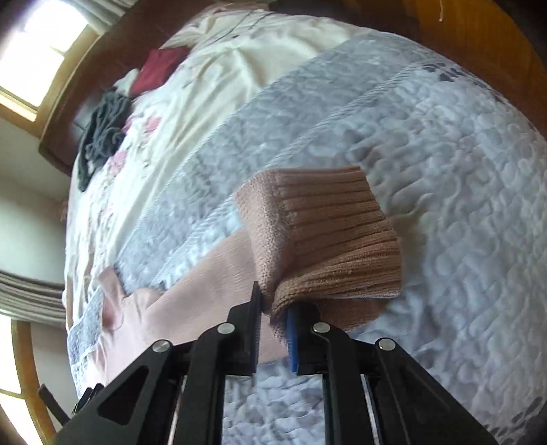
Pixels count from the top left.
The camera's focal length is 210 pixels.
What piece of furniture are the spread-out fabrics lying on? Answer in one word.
Bed
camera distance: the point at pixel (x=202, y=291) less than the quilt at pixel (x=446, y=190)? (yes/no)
no
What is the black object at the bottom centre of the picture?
A robot gripper
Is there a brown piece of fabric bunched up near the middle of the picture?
Yes, a brown piece of fabric is bunched up there.
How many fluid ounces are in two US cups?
16 fluid ounces
